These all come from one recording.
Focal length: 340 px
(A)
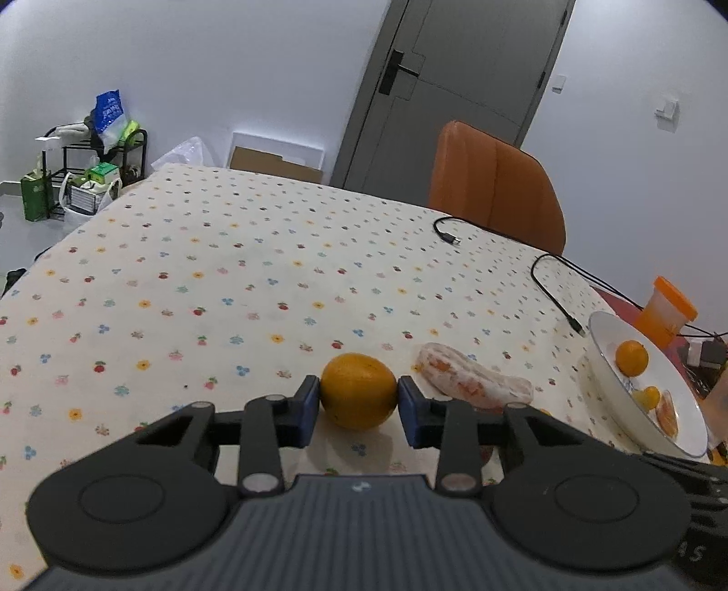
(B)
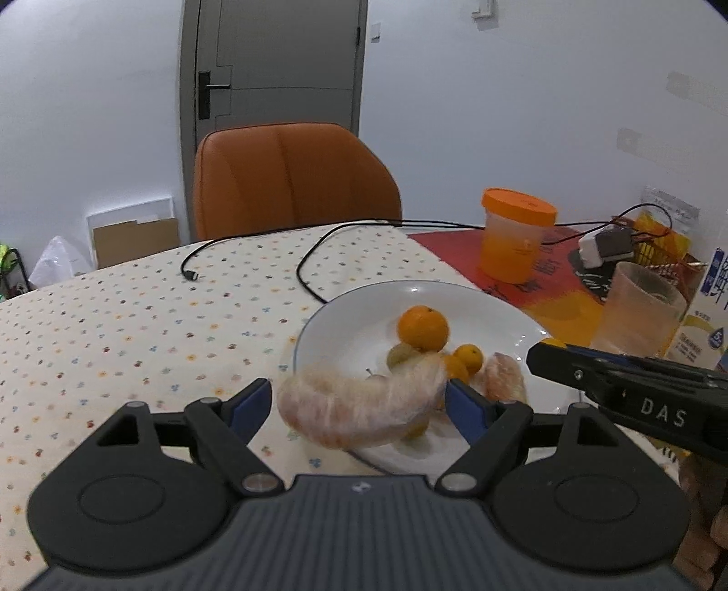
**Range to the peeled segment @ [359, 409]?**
13.1 cm

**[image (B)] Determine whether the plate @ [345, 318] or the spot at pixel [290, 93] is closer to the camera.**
the plate @ [345, 318]

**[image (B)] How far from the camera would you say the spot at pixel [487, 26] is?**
72.8 cm

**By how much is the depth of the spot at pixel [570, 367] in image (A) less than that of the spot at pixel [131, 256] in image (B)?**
105.5 cm

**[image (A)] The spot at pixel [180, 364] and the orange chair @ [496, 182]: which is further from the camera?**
the orange chair @ [496, 182]

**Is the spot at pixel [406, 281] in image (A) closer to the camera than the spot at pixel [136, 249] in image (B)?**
yes

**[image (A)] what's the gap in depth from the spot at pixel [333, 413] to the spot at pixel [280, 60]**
107.3 cm

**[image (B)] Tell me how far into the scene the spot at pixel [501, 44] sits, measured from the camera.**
72.1 cm

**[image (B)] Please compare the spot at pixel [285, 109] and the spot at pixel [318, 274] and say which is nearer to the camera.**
the spot at pixel [318, 274]

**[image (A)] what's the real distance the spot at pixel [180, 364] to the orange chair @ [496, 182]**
71.7 cm

